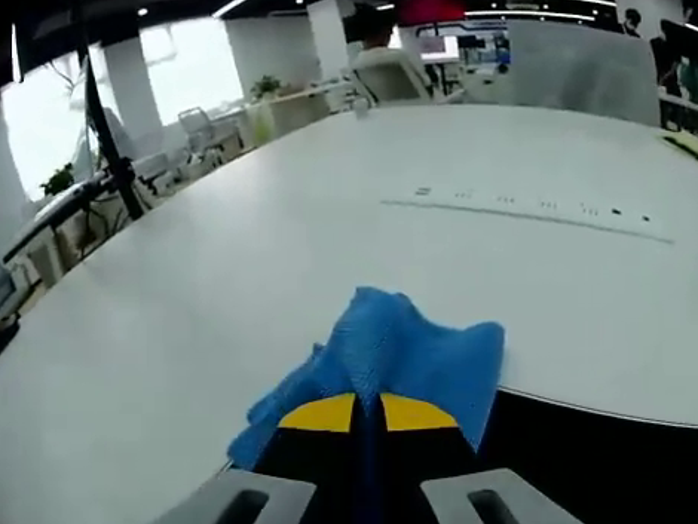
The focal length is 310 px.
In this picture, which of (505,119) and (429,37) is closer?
(505,119)

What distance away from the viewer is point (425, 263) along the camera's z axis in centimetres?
21.6

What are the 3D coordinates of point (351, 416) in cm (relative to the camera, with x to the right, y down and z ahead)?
(0.1, 5.0, 9.3)

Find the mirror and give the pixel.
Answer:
[615, 463]

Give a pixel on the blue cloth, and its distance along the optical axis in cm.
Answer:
(400, 355), 12.7 cm

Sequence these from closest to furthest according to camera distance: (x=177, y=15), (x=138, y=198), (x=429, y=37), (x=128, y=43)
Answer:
(x=138, y=198)
(x=429, y=37)
(x=128, y=43)
(x=177, y=15)

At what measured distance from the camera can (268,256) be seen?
26.7 centimetres

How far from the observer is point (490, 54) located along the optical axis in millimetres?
4708

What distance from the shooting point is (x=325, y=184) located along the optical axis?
38.5 cm

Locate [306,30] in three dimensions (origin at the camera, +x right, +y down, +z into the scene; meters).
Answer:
(-0.847, -4.589, 4.938)

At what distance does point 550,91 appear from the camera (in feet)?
1.989

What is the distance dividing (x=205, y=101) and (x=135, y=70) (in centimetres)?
127.9

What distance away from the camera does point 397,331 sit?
13.3 centimetres

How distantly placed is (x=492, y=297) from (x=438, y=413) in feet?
0.341

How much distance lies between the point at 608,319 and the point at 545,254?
0.071 meters

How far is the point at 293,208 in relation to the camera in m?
0.341

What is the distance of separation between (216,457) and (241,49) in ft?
18.698

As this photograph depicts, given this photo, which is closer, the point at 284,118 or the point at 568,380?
the point at 568,380

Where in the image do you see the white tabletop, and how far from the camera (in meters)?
(303, 248), 0.266 meters

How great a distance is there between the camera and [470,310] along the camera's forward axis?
0.558 feet
